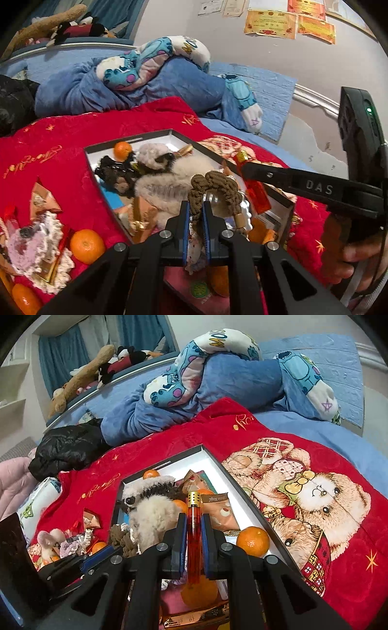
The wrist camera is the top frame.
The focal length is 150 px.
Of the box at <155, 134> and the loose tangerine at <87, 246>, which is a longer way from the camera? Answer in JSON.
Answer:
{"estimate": "box"}
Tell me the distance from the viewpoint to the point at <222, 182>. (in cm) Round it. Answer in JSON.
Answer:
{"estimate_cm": 12}
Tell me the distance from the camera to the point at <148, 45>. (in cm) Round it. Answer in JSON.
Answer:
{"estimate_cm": 51}
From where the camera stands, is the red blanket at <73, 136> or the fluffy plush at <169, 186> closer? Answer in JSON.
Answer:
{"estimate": "fluffy plush"}
